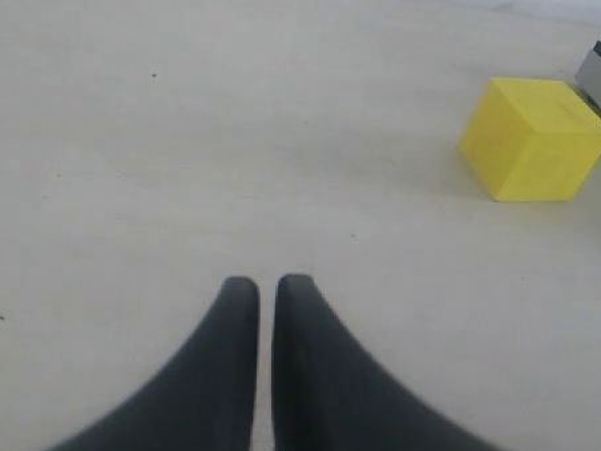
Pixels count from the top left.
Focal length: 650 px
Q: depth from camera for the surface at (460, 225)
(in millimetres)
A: 417 mm
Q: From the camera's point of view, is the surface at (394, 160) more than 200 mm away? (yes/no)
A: yes
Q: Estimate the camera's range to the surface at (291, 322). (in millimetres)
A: 97 mm
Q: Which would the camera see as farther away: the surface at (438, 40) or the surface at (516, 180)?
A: the surface at (438, 40)
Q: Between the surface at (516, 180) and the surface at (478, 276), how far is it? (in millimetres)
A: 88 mm
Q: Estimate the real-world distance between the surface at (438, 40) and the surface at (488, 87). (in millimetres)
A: 189 mm
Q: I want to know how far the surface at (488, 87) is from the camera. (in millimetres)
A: 453 mm
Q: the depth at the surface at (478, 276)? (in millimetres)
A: 386 mm
